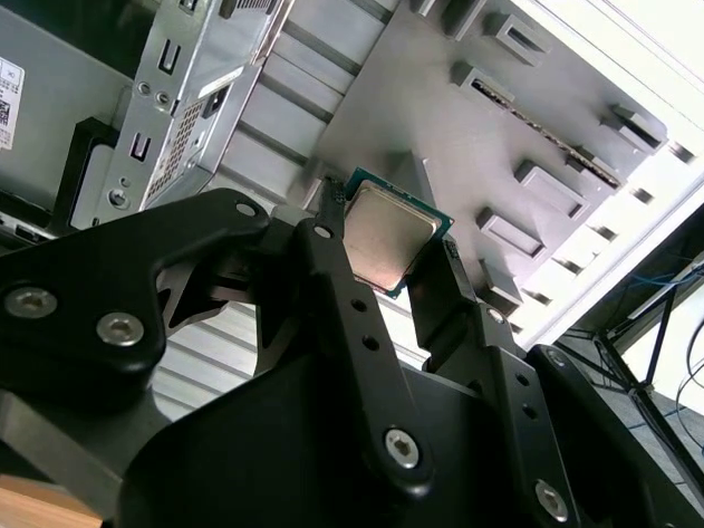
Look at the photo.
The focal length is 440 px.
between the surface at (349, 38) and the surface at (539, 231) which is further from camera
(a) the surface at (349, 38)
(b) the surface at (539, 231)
b
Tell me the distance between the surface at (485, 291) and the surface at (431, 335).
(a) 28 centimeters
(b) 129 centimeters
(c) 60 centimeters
a
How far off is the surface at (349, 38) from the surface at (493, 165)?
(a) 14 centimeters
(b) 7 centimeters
a
